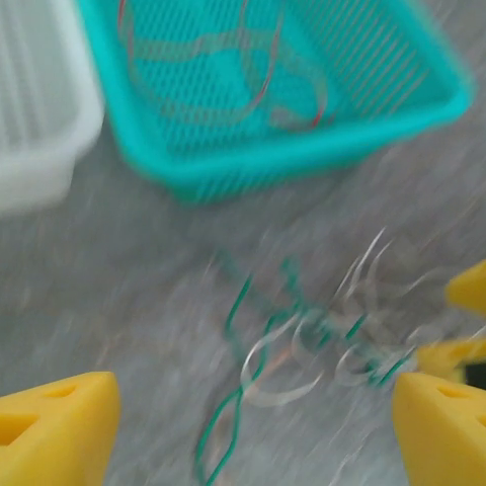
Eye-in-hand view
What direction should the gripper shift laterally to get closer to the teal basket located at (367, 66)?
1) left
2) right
2
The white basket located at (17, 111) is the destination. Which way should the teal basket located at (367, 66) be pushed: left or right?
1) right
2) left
2
